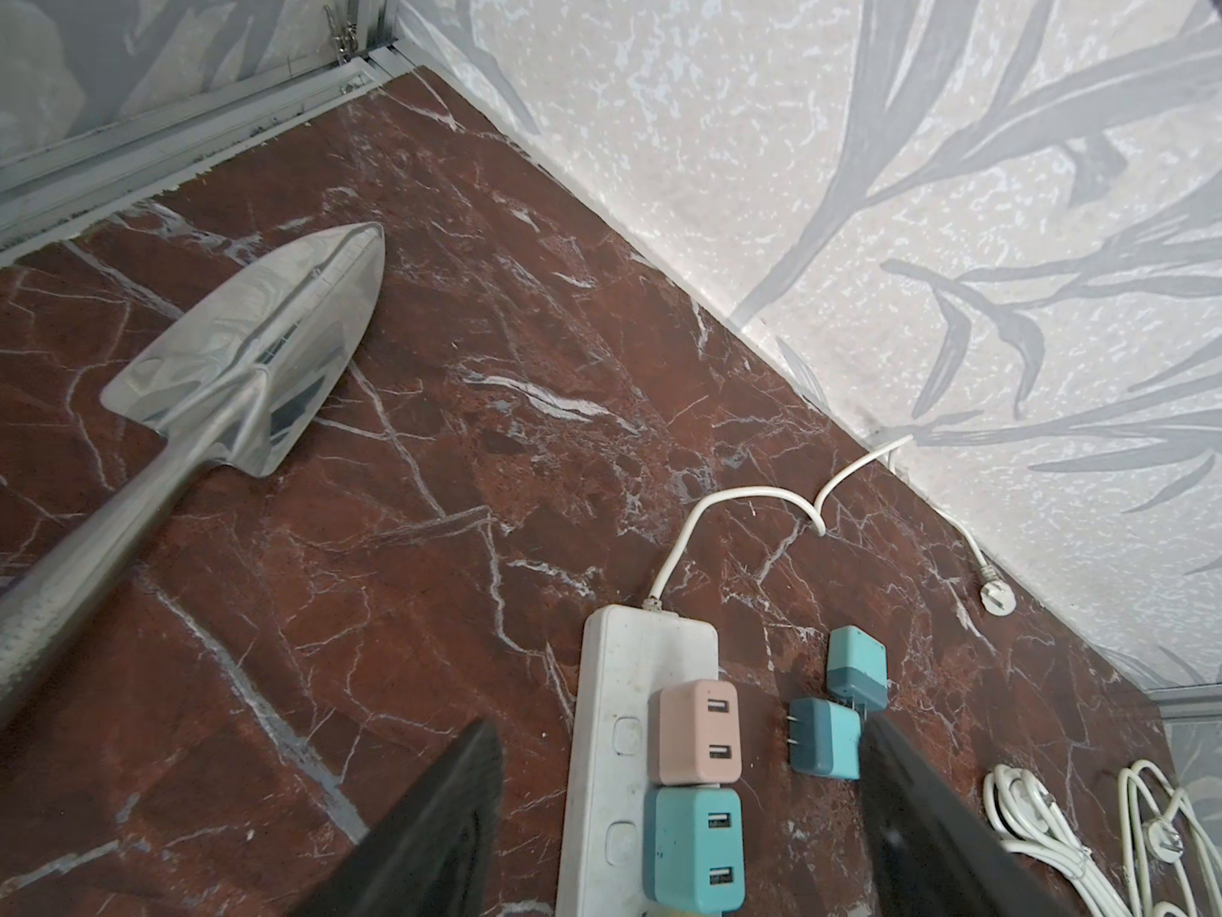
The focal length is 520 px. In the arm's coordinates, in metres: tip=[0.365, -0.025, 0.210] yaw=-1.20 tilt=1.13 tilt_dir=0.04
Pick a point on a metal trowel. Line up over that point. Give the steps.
Metal trowel: pixel (251, 358)
Going straight down, the gripper lands at: (431, 777)
Gap right in the picture ≈ -0.125 m
Gap up in the picture ≈ 0.161 m
Picture right, in the arm's axes = (cos(yaw), sin(yaw)) = (cos(-1.20), sin(-1.20)) = (0.362, -0.932)
Picture up, in the arm's axes = (-sin(yaw), cos(yaw)) = (0.932, 0.362)
Move = gap right × picture right + gap up × picture up = -0.125 × (0.362, -0.932) + 0.161 × (0.932, 0.362) = (0.105, 0.175) m
New position = tip + move = (0.365, -0.025) + (0.105, 0.175) = (0.470, 0.150) m
Distance to move = √(0.105² + 0.175²) = 0.204 m
Lined up already (within 0.02 m)? 0.204 ≥ 0.02, so no
